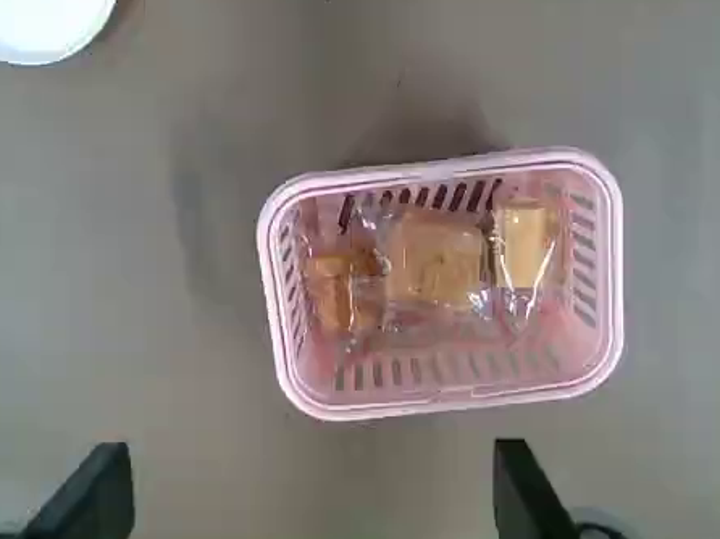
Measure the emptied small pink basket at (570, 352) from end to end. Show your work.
Actual size ≈ 27.4 cm
Opposite edges: (267, 305), (620, 265)
Size in the image = √((620 - 267)² + (305 - 265)²) = 355 px
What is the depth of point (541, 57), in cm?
58.2
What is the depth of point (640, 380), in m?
0.651
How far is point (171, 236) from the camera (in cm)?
62.7
